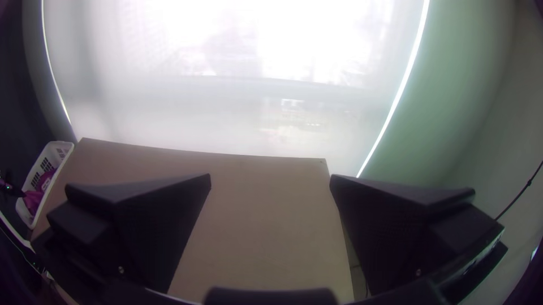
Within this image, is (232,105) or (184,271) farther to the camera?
(232,105)

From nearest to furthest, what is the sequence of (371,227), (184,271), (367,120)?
(371,227) → (184,271) → (367,120)

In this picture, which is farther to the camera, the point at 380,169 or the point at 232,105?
the point at 380,169

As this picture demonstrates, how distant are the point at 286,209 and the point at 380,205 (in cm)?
52.7

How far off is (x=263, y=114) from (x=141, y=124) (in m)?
0.598

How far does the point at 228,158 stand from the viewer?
2.238 feet

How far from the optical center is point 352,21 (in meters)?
0.526

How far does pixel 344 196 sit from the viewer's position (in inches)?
3.54

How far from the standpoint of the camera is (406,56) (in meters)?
0.578

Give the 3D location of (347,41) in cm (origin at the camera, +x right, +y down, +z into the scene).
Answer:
(25.1, -29.6, 57.1)

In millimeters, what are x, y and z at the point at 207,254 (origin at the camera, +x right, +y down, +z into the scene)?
(-169, 327, 410)

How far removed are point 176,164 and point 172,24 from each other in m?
0.497

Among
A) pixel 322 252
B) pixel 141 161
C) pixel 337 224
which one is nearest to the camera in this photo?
pixel 322 252

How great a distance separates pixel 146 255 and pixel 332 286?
0.516m

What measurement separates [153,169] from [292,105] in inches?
22.61

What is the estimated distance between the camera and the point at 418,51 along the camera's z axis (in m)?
0.559

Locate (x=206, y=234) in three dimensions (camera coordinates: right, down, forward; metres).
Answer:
(-0.181, 0.289, 0.455)

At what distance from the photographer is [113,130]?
2.648 ft

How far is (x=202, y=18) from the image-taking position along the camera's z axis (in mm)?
527

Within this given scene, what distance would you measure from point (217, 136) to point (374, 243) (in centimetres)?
81.4

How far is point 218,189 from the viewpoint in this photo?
0.577m

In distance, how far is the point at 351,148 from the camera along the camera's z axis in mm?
870

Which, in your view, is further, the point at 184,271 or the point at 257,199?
the point at 257,199
